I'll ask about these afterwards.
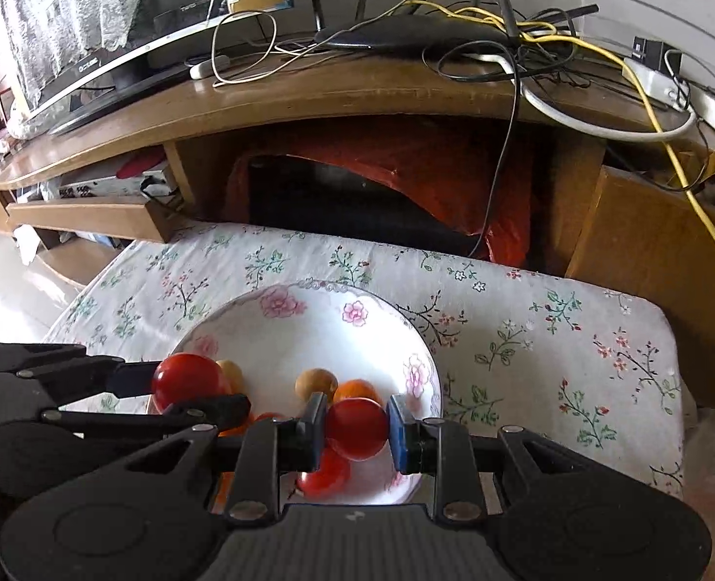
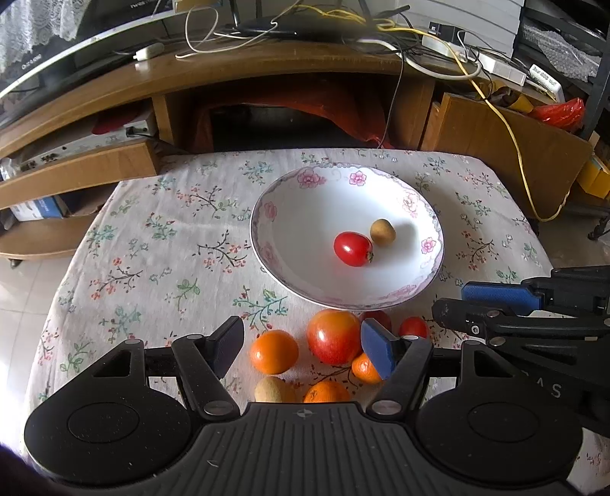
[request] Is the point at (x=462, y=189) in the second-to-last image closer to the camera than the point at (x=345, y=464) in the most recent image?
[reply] no
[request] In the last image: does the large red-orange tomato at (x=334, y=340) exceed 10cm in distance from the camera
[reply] yes
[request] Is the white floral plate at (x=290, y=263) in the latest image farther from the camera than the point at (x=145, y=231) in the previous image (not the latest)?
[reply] no
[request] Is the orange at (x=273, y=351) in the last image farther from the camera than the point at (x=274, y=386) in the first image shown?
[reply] no
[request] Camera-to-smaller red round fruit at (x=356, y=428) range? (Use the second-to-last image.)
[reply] 12.5cm
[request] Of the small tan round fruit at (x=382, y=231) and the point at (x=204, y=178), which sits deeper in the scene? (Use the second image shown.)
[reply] the point at (x=204, y=178)
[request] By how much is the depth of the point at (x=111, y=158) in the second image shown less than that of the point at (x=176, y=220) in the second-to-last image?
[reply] 7.3cm
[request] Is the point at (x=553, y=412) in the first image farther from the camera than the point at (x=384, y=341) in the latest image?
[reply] yes
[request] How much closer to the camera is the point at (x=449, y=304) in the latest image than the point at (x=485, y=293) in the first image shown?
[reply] 11.9cm
